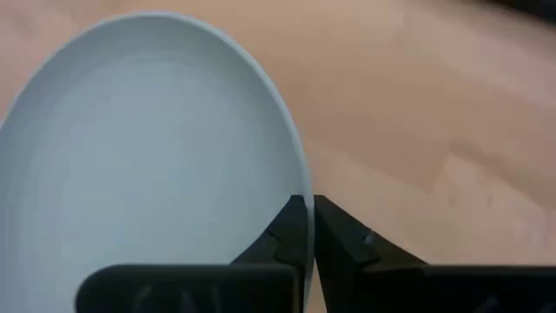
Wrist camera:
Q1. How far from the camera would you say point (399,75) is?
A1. 7.6 inches

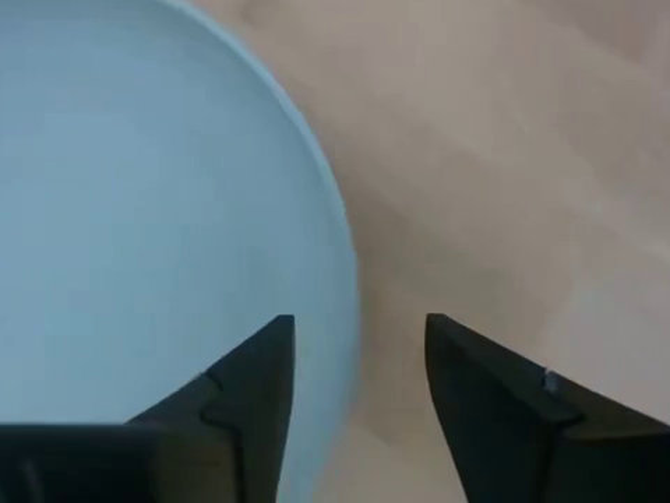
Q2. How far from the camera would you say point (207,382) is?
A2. 2.7 inches

